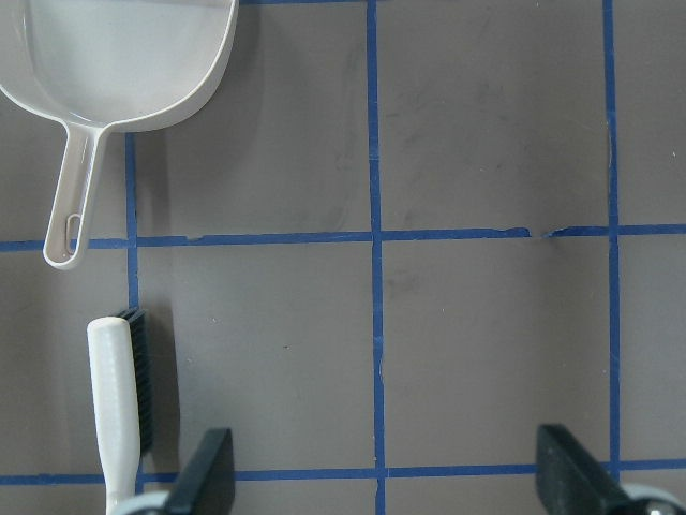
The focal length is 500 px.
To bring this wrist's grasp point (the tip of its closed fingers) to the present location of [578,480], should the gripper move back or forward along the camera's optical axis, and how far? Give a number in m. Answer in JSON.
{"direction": "back", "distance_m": 0.041}

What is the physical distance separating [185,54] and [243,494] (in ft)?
1.457

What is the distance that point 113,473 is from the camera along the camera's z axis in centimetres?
44.4

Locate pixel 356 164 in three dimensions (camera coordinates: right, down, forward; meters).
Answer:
(0.007, -0.089, 0.493)

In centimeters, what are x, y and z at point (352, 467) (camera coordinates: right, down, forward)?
(0.3, 21.5, 50.1)

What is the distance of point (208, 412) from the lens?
1.639ft

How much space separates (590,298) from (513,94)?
0.712 ft

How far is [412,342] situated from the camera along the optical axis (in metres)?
0.498

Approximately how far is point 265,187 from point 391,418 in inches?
10.42

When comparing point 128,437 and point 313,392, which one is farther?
point 313,392

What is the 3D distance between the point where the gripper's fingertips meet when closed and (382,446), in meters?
0.367

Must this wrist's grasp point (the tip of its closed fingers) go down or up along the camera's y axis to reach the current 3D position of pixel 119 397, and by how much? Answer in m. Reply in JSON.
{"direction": "down", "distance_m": 0.069}

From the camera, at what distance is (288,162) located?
493 mm

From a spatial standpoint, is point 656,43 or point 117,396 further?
point 656,43

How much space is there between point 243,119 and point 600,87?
35.6cm

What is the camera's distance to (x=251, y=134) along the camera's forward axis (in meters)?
0.492

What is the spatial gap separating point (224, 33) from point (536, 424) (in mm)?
483

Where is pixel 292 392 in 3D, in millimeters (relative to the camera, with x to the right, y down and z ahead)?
(-58, 139, 499)

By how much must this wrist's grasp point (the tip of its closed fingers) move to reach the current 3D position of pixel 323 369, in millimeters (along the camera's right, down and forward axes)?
(-37, 56, 339)

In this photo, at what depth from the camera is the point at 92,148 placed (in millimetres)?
433

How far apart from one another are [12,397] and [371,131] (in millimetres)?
451

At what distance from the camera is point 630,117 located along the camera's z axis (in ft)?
1.611

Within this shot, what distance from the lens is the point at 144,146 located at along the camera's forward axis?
1.615 ft

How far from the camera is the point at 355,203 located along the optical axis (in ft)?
1.620

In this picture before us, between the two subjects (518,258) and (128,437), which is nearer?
(128,437)
